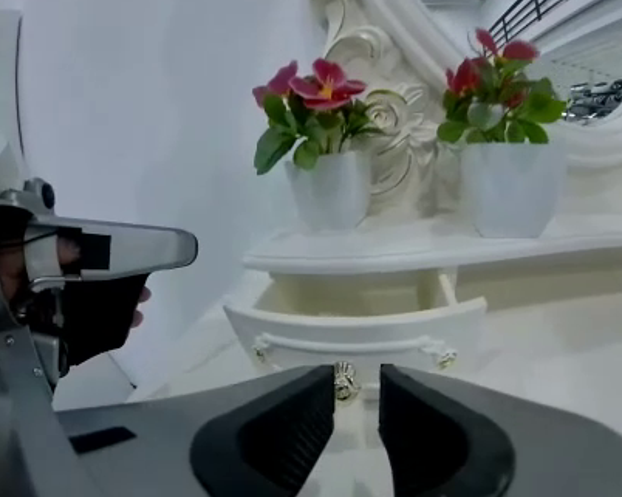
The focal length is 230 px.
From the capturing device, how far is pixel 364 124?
0.191m

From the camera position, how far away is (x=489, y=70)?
0.347 ft

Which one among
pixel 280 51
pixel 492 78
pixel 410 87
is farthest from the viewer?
pixel 280 51

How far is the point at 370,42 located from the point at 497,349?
1.033ft

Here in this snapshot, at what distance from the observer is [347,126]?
0.602ft

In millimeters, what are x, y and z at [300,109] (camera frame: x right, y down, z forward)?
(-11, -107, 167)

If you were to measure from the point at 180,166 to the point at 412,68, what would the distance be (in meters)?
0.361

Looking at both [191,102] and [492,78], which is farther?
[191,102]

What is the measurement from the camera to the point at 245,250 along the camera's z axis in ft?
1.290

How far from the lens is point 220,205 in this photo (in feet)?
1.221

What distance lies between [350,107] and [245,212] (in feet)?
0.792

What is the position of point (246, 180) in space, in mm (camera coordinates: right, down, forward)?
(-97, -101, 345)

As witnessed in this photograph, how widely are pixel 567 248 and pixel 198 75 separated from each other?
0.482 m

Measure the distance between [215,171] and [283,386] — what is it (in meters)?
0.346

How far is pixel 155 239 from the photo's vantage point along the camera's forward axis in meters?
0.135

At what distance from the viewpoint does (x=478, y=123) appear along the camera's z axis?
4.13 inches

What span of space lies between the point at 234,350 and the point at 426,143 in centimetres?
30.1

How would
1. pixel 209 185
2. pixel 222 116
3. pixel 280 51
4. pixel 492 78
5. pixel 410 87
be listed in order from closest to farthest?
pixel 492 78 < pixel 410 87 < pixel 280 51 < pixel 222 116 < pixel 209 185

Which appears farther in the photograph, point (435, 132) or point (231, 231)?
point (231, 231)

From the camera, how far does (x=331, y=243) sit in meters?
0.190

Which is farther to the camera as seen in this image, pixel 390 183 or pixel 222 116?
pixel 222 116

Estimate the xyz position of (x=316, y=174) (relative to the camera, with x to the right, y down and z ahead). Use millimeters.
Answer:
(3, -61, 189)

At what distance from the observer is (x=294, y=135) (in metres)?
0.165
